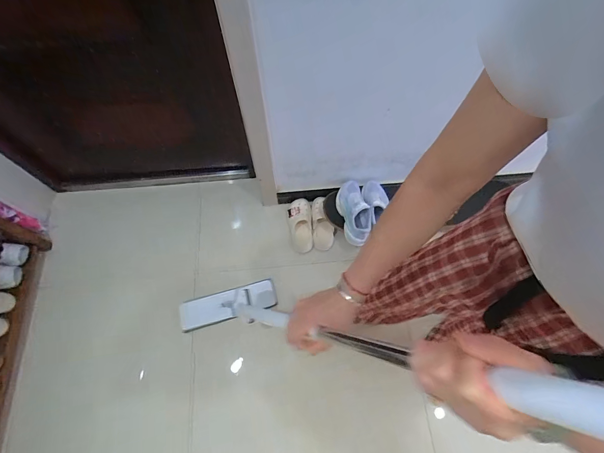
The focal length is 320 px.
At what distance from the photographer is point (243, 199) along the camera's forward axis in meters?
1.42

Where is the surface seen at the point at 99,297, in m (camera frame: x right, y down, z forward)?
(-0.771, 0.270, 1.218)

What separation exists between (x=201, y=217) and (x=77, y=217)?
49.0cm

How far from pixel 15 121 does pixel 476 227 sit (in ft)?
4.51

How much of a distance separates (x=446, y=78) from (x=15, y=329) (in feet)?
5.37

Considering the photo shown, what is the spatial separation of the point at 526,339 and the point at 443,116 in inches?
32.08

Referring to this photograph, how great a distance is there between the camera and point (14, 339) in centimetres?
109.2

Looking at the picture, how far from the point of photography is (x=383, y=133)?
1.06 m

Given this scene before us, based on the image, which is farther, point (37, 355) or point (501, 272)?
point (37, 355)

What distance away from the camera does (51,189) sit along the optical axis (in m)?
1.26

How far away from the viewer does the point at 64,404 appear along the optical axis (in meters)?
1.12

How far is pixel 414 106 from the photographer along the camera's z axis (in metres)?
1.00

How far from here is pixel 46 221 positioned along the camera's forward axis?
124.2 centimetres

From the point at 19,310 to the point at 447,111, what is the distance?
1.63 m

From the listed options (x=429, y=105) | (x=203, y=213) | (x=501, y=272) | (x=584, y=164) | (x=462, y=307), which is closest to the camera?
(x=584, y=164)

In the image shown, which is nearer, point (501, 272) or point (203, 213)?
point (501, 272)

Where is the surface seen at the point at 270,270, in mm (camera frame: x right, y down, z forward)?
(-121, 170, 1234)

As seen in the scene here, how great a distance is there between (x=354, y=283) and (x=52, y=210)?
51.86 inches

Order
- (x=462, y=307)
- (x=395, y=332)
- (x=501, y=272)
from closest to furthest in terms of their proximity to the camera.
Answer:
(x=501, y=272) < (x=462, y=307) < (x=395, y=332)

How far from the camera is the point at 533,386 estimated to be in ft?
0.70

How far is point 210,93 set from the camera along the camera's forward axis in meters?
1.10

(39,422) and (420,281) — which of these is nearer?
(420,281)

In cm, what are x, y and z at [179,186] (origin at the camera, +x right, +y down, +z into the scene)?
(-52.8, -17.4, 137.7)
